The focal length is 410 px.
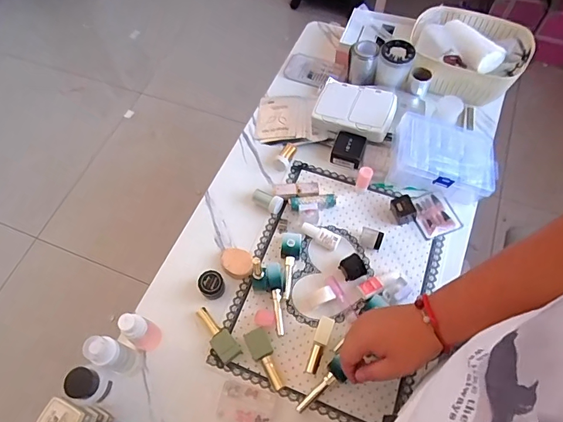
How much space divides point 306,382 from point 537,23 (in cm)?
189.0

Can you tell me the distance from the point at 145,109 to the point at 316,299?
4.849 feet

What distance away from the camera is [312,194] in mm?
716

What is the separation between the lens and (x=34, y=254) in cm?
148.8

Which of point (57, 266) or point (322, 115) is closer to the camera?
point (322, 115)

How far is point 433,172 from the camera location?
0.680 m

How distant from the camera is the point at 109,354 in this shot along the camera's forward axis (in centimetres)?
50.3

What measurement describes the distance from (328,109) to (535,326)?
0.545m

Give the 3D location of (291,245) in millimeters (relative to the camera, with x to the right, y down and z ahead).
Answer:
(15, 56, 670)

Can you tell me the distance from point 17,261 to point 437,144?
4.961 feet

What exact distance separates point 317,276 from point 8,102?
85.29 inches

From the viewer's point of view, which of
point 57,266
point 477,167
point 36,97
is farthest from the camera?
point 36,97

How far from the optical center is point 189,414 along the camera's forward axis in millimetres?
583

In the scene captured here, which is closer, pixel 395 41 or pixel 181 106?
pixel 395 41

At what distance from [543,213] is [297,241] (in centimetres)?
119.3

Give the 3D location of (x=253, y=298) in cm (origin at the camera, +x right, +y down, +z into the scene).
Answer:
(-4.6, 13.9, 65.2)

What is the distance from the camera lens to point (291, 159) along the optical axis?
2.468 ft

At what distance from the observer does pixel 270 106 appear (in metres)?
0.828

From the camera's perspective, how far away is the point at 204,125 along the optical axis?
6.034 feet

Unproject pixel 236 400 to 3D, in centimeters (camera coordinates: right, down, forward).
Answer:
(-6.4, 26.6, 57.8)

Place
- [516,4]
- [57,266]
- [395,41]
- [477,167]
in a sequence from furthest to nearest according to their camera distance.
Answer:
1. [516,4]
2. [57,266]
3. [395,41]
4. [477,167]

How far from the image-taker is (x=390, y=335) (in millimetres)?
487
